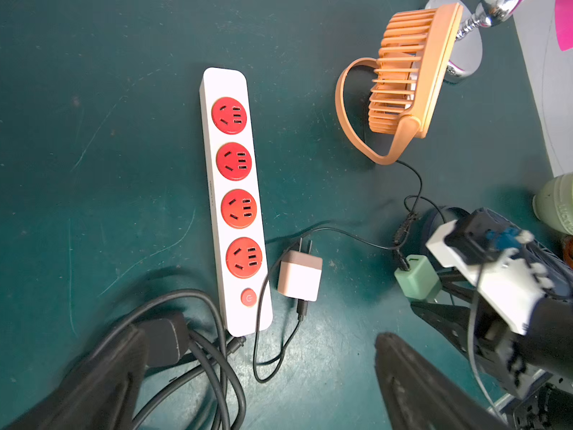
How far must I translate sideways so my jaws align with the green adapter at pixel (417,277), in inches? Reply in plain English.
Lining my fingers up with the green adapter at pixel (417,277) takes a sideways move of 7.2 inches to the right.
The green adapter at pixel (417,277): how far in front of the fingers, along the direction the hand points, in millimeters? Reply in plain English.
To be level with the green adapter at pixel (417,277), the gripper must still advance 154 millimeters.
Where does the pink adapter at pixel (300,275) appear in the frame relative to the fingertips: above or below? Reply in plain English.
In the frame, the pink adapter at pixel (300,275) is above the fingertips.
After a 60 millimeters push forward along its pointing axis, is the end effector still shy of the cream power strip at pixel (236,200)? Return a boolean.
true
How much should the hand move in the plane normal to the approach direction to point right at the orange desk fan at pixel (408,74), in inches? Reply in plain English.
To line the gripper up with the orange desk fan at pixel (408,74) in its own frame, it should move 5.9 inches to the right and 3.6 inches up.
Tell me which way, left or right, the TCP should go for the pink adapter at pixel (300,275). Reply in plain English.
To grasp the pink adapter at pixel (300,275), the jaws have to slide right.
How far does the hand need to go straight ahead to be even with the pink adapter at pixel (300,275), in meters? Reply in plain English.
Ignoring sideways offset, the pink adapter at pixel (300,275) is ahead of the fingertips along the gripper's axis by 0.134 meters.
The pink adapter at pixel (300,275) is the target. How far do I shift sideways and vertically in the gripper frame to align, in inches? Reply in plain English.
Aligning the claw with the pink adapter at pixel (300,275) in the gripper's own frame takes 1.6 inches to the right and 3.3 inches down.
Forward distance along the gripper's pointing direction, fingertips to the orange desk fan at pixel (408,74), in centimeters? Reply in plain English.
The remaining forward travel before the fingers are even with the orange desk fan at pixel (408,74) is 21.5 centimeters.
